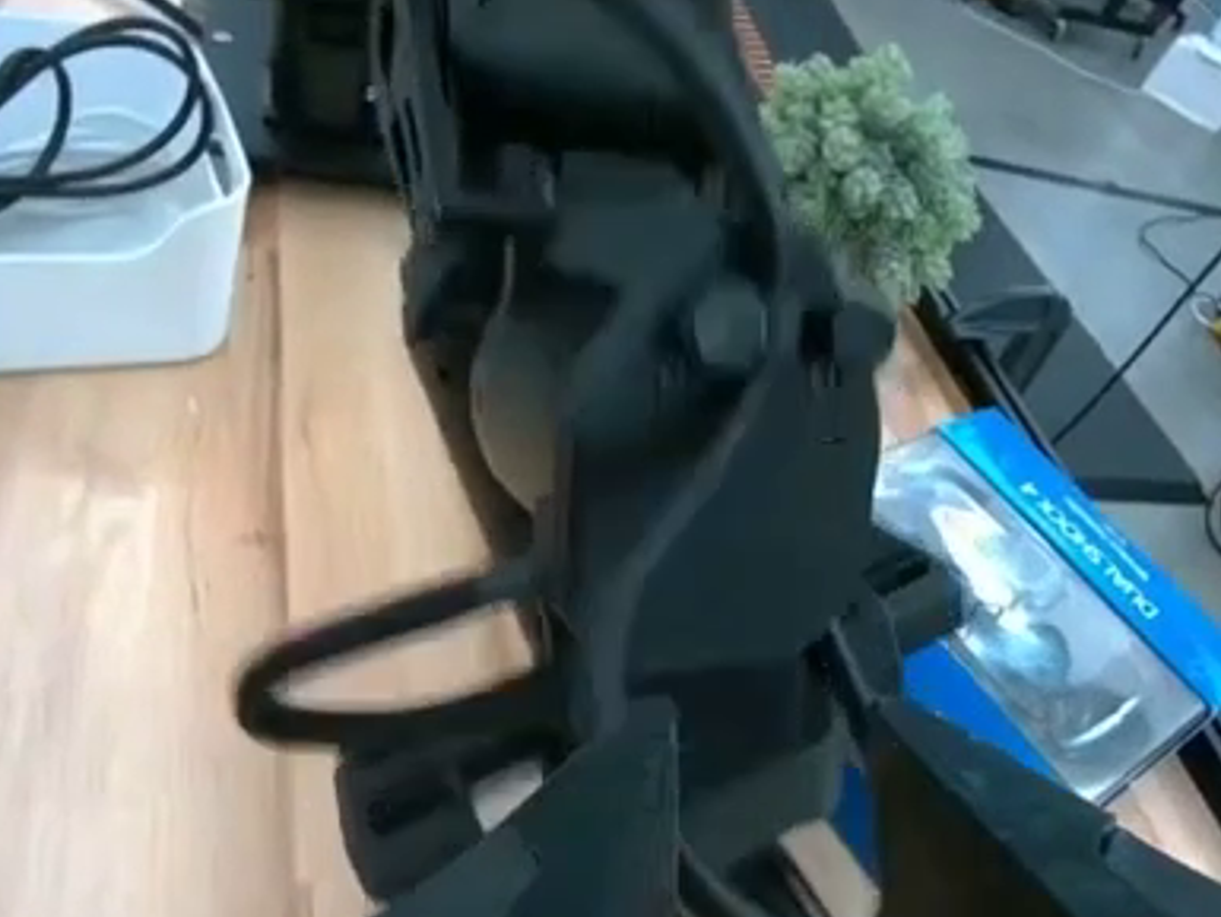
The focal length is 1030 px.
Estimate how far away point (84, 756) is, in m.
0.320
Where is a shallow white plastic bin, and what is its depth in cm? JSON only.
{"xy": [65, 283], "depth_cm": 37.9}
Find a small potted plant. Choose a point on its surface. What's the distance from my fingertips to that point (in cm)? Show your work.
Where the fingertips would meet: pixel (788, 731), depth ≈ 10.9 cm
Small potted plant: pixel (867, 141), depth ≈ 52.6 cm
Forward = object depth - fingertip depth = 52.6 - 10.9 = 41.7 cm
Right of the fingertips ≈ 8.1 cm
Down from the fingertips ≈ -23.3 cm
Total distance = √(forward² + right² + down²) = √(41.7² + 8.1² + (-23.3)²) = 48.4 cm
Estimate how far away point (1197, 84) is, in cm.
405.6
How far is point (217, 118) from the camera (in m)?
0.431
